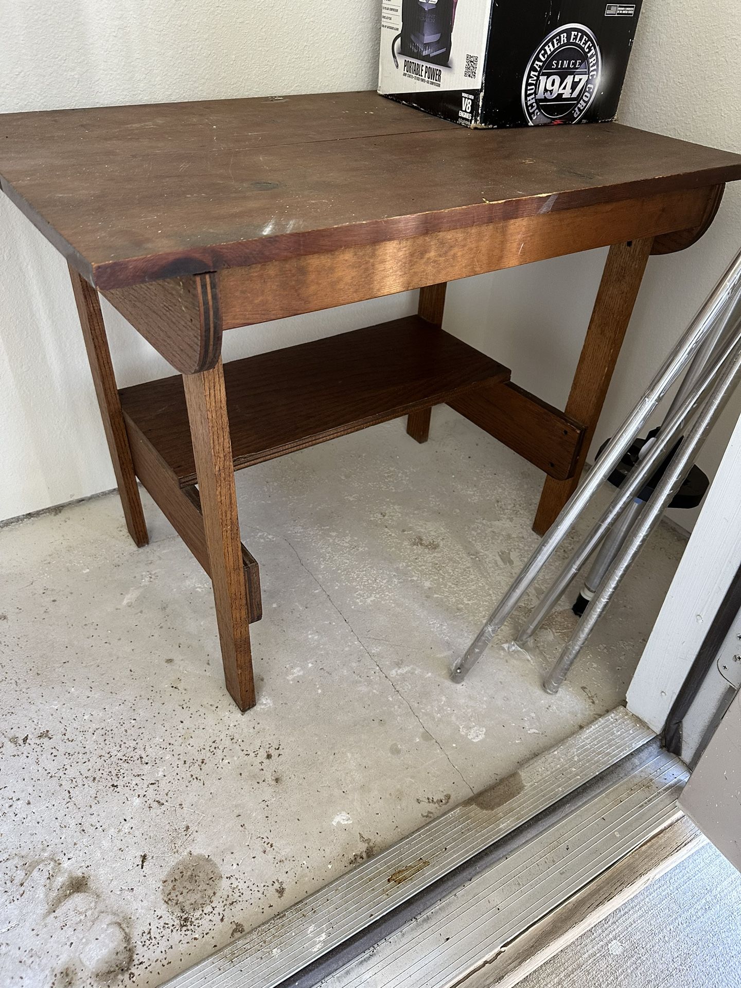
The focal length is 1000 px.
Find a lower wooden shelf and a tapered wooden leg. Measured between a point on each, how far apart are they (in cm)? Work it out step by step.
Lower wooden shelf: at (313, 393), depth ≈ 188.9 cm
Tapered wooden leg: at (222, 528), depth ≈ 152.1 cm
Offset across the image ≈ 26.9 cm
Depth offset = 188.9 − 152.1 = 36.8 cm
Straight-line distance = √(offset across the image² + depth offset²) = √(26.9² + 36.8²) = 45.6 cm
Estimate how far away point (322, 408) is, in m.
1.843
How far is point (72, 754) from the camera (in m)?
1.671
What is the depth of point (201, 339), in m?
1.277
